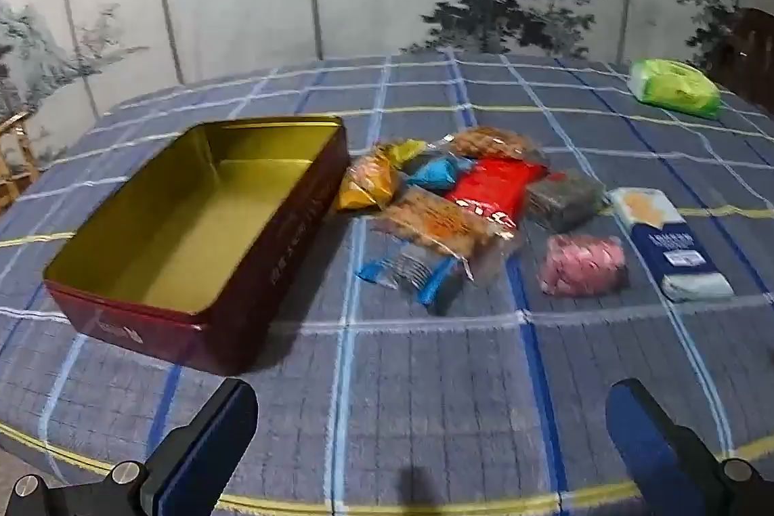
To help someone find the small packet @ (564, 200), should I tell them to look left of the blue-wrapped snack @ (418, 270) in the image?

No.

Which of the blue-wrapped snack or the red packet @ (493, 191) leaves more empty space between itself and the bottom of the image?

The red packet.

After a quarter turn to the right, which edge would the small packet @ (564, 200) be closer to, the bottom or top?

Bottom.

